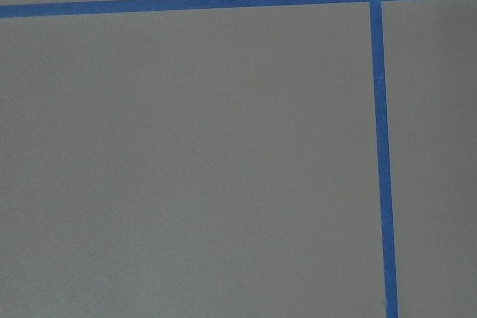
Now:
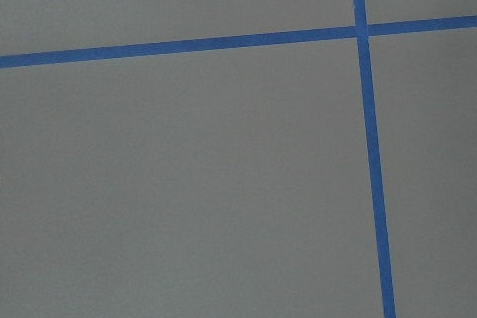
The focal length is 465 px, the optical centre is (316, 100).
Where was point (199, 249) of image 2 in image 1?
[200, 212]
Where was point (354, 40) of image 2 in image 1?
[366, 4]
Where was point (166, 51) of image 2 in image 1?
[172, 7]
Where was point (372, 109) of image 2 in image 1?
[382, 76]
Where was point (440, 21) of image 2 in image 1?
out of view
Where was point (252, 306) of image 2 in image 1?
[252, 271]
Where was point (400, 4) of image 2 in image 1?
out of view
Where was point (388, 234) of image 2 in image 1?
[393, 204]
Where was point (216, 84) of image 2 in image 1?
[223, 44]
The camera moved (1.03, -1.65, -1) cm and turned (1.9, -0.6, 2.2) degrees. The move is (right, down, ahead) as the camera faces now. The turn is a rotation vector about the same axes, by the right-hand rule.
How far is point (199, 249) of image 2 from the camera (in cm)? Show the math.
Same point in image 1: (200, 212)
Lens distortion: small
With the camera's turn undone = (200, 212) rotated by (-1.9, 0.6, -2.2) degrees = (209, 232)
Shift in y = 232 - 249 = -17 px
Pixels from centre = 232 - 100 = 132 px
Depth = (focal length * move down - pixels from centre * move ahead) / shift = (465 * (-1.65) - 132 * (-1)) / (-17) = (-767.25 - (-132)) / (-17) = -635.25 / (-17) = 37.4 cm
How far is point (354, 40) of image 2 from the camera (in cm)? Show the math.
Same point in image 1: (366, 4)
Lens distortion: small
With the camera's turn undone = (366, 4) rotated by (-1.9, 0.6, -2.2) degrees = (367, 18)
Shift in y = 18 - 40 = -22 px
Pixels from centre = 18 - 100 = -82 px
Depth = (focal length * move down - pixels from centre * move ahead) / shift = (465 * (-1.65) - (-82) * (-1)) / (-22) = (-767.25 - 82) / (-22) = -849.25 / (-22) = 38.6 cm
